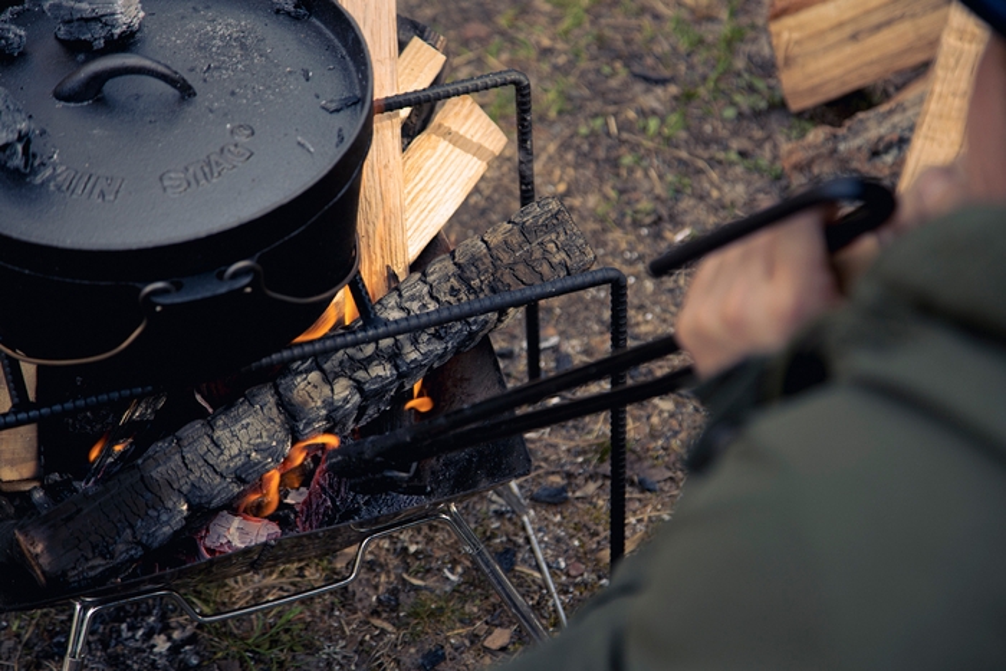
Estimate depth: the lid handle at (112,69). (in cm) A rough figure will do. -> It's 81 cm away.
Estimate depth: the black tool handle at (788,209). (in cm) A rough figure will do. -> It's 68 cm away.
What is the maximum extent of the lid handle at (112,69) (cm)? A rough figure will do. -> That's around 8 cm.
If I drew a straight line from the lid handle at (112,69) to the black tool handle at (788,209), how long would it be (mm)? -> Looks like 419 mm.
